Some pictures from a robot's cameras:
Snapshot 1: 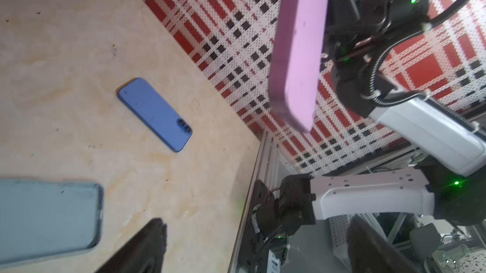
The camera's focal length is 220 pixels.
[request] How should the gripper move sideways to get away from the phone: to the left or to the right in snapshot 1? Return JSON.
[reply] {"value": "right"}
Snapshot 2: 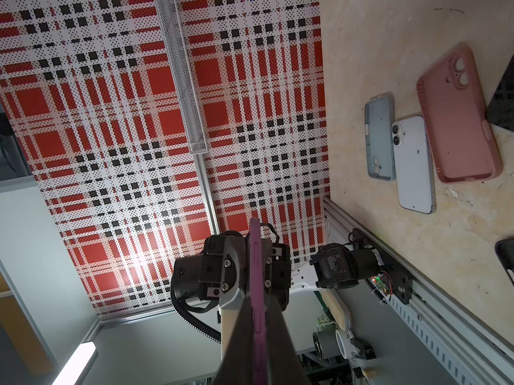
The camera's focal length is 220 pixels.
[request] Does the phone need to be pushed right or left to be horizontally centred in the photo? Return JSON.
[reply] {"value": "left"}
